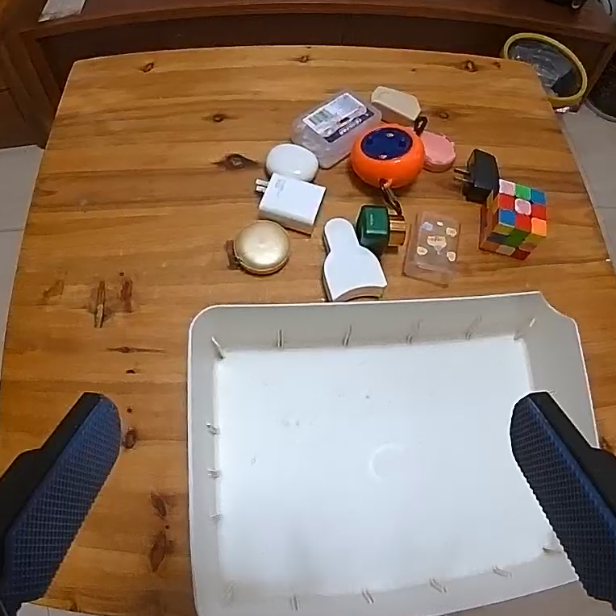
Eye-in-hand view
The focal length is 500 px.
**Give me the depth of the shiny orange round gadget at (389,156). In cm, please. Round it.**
Roughly 48 centimetres.

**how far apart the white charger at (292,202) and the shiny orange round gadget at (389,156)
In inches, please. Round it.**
Roughly 4 inches.

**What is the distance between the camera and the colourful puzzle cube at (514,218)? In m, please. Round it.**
Roughly 0.45 metres.

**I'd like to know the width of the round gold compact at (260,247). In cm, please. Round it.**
Roughly 6 centimetres.

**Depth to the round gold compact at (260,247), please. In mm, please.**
Roughly 462 millimetres.

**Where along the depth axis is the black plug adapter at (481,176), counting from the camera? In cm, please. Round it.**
Roughly 51 centimetres.

